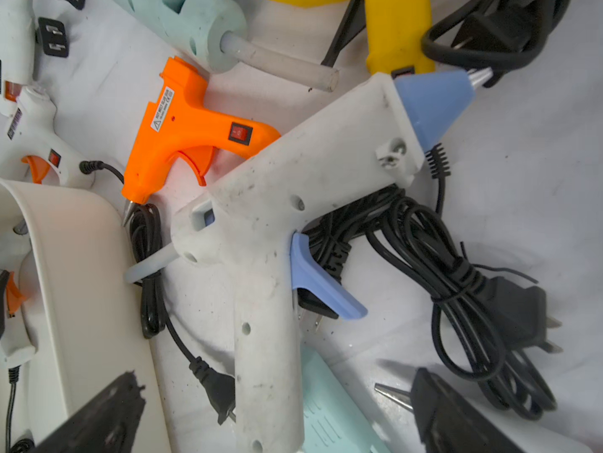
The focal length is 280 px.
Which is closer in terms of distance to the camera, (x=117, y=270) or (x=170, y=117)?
(x=170, y=117)

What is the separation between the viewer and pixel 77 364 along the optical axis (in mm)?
174

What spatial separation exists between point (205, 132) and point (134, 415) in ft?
0.481

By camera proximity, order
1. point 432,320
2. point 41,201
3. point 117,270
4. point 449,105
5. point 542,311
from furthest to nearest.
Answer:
point 117,270
point 41,201
point 432,320
point 542,311
point 449,105

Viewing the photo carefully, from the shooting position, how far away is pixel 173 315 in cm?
22.2

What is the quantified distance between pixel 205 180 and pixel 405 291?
153 mm

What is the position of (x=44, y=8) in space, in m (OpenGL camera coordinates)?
(-0.249, 0.197, -0.255)

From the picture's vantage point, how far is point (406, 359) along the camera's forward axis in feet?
0.559

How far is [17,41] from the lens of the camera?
235mm

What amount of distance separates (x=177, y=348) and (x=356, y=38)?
0.242 metres

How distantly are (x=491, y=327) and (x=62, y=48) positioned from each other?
375 mm

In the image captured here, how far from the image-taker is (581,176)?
0.142 meters

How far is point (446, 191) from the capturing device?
15.9cm

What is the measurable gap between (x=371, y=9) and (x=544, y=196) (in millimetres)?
121

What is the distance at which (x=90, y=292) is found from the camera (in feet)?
0.631

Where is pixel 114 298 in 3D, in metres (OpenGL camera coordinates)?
(-0.144, -0.052, -0.206)

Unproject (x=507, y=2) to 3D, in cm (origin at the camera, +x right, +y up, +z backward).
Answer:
(9.5, 9.7, -13.9)

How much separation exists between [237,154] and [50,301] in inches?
5.78

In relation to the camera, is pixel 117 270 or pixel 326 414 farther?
pixel 117 270

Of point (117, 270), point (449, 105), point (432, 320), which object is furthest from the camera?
point (117, 270)

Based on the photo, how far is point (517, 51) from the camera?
118mm

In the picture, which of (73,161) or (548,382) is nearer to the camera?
(548,382)

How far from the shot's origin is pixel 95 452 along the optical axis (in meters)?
0.070
